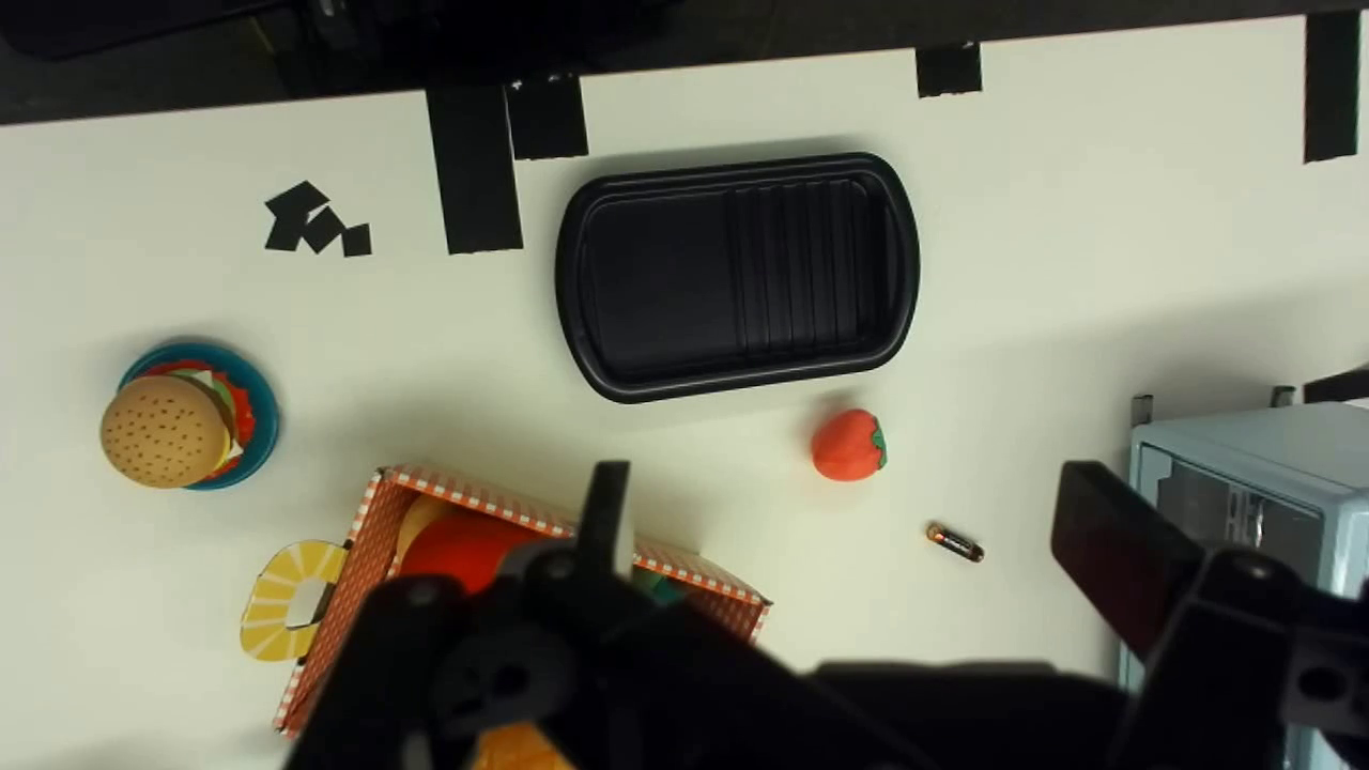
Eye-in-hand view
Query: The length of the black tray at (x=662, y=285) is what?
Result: About 25.4cm.
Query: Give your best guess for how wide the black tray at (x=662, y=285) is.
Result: About 15.3cm.
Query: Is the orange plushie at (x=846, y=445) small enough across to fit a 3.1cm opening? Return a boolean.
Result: False
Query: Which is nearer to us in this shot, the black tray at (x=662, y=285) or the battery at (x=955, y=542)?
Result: The black tray.
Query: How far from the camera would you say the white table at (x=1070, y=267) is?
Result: About 60.4cm.
